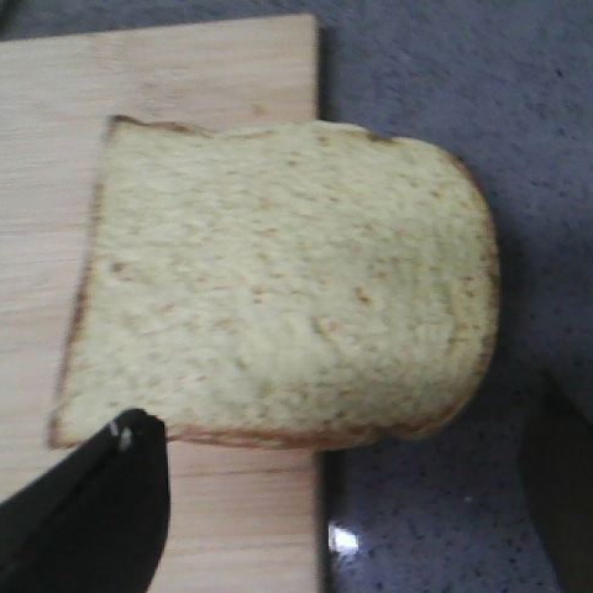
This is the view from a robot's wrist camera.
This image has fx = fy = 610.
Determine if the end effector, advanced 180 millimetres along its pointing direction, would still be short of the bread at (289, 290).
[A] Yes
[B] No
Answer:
B
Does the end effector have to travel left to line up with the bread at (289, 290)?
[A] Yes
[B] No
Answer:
A
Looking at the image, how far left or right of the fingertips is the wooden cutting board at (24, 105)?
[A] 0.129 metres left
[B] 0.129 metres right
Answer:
A
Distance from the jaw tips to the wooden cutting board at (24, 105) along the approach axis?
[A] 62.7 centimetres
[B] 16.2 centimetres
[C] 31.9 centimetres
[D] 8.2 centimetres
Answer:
B
